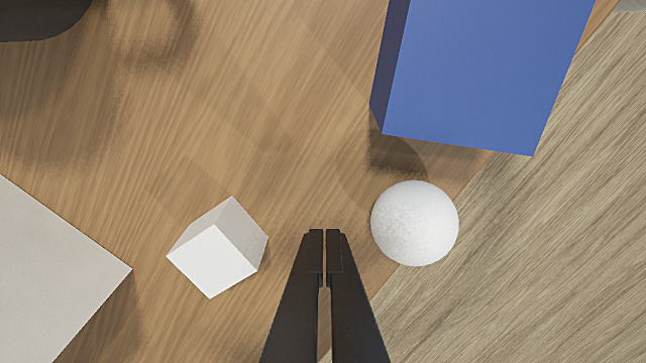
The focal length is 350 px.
deeper of the ball at 414,223 and pixel 294,247 = pixel 294,247
Distance (the block at 219,248, the ball at 414,223) = 9 centimeters
camera range to pixel 356,203 = 18 centimeters
